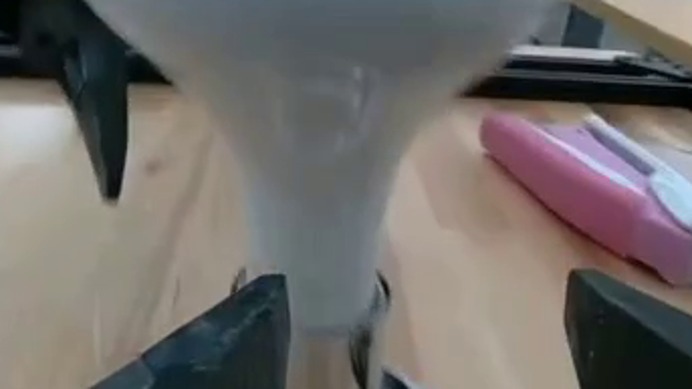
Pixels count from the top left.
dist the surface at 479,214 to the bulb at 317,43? I'd say 0.293 m.
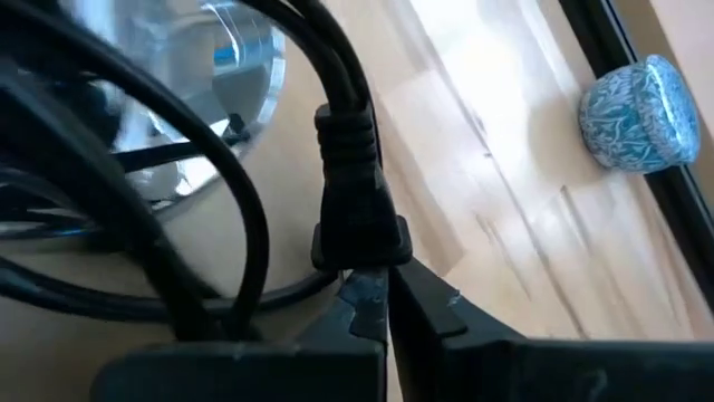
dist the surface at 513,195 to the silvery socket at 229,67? I'd say 0.119 m.
